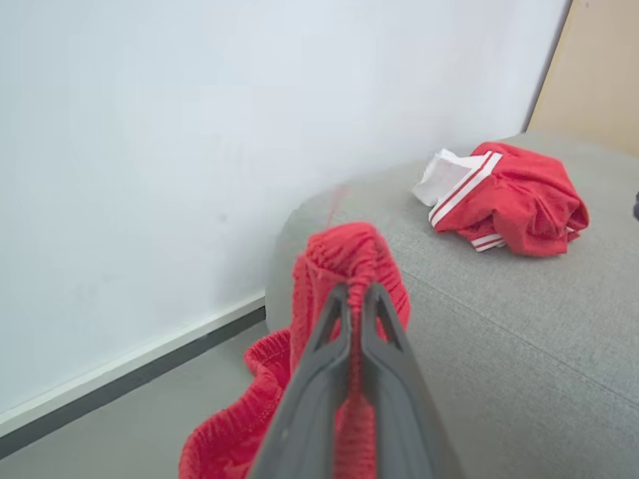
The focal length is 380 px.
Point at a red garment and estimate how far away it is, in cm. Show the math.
Location: (516, 206)
Edges: (457, 186), (586, 226)
Size in pixels = sqrt((586 - 457)**2 + (226 - 186)**2) = 135 px
True size ~ 14.9 cm
Distance = focal length * true size / size in pixels = 380 * 14.9 / 135 = 41.9 cm
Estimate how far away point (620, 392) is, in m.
0.329
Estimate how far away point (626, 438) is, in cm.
32.1
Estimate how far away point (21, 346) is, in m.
0.437
